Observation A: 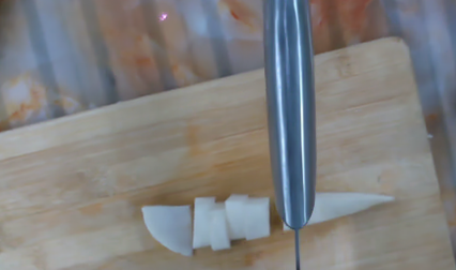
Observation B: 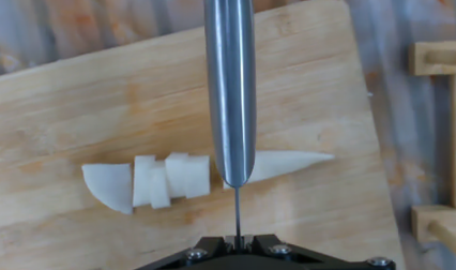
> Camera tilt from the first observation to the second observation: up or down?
Down.
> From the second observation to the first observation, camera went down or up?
Up.
